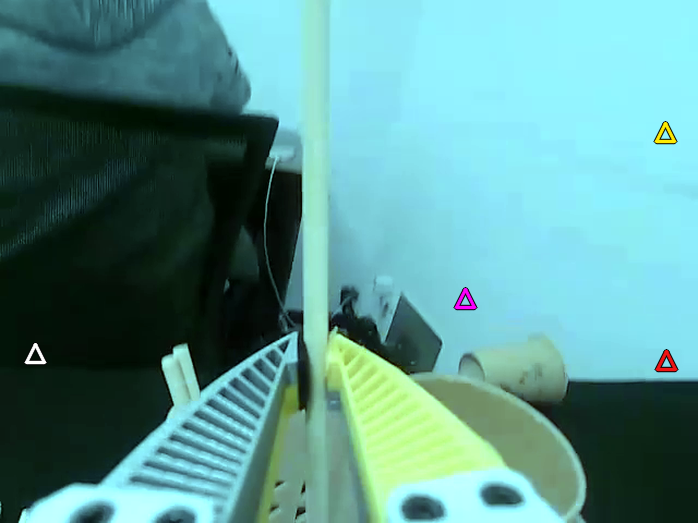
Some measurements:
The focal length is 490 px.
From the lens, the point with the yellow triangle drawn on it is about 0.791 m away.
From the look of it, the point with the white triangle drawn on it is 0.655 m from the camera.
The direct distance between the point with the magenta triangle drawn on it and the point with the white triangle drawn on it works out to 0.950 m.
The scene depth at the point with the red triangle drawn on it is 0.800 m.
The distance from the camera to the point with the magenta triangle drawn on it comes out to 1.269 m.
